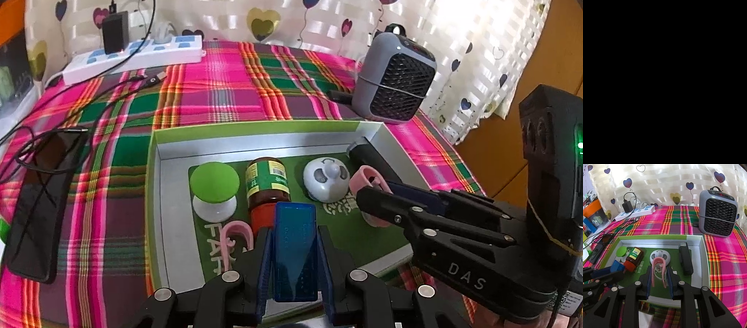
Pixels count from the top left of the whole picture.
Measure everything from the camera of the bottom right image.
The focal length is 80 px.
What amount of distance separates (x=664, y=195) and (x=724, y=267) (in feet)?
1.406

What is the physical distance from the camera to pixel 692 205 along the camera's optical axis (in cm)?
38.8

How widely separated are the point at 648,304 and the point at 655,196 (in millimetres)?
480

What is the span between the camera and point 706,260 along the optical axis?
0.409 ft

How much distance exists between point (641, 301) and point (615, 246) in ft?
0.565

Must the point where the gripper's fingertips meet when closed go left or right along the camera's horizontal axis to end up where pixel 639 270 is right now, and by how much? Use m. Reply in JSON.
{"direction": "left", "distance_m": 0.049}

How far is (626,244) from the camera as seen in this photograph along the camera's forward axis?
0.229 metres

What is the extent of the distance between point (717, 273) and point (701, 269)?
0.135ft

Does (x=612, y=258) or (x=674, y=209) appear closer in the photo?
(x=612, y=258)

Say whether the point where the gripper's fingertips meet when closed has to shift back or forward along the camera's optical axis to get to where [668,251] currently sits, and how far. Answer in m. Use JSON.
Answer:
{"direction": "forward", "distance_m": 0.062}

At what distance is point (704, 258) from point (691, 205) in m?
0.367

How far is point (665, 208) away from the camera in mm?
391

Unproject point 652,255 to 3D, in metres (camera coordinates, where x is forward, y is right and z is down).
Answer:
(0.166, -0.028, 0.020)

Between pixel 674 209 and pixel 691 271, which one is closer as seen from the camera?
pixel 691 271

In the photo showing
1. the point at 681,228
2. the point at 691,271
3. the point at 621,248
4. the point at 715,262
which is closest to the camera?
the point at 691,271

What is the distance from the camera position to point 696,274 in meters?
0.141

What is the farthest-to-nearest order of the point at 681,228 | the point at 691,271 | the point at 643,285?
the point at 681,228 > the point at 691,271 > the point at 643,285

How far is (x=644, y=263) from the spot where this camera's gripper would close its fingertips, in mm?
62

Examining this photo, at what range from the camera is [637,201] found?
0.420 m

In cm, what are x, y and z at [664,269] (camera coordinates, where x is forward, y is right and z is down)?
(11.3, -0.1, 3.6)

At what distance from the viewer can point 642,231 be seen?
26.8cm

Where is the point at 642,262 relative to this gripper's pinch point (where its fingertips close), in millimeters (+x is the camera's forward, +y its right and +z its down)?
(51, -45, -2)

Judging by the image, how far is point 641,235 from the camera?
0.193 meters

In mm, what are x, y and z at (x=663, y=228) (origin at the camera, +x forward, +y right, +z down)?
(260, -7, -60)

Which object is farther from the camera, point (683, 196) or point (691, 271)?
point (683, 196)

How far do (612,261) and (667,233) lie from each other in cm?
19.0

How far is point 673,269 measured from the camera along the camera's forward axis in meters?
0.156
